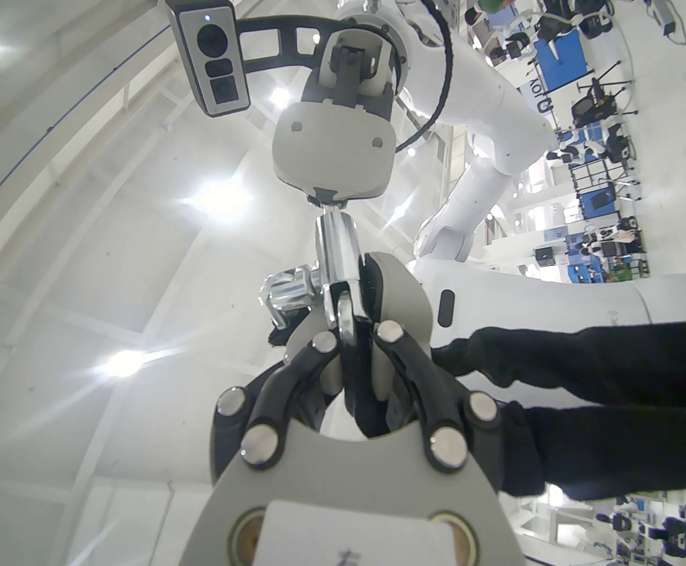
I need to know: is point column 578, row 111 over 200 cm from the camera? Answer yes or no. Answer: Yes
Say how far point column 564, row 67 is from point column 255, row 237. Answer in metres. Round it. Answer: 5.10
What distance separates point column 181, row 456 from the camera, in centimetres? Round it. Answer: 332
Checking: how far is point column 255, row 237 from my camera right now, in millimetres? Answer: 3861
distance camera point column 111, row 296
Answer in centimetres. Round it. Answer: 280
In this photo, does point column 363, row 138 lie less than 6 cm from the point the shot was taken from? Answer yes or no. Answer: No
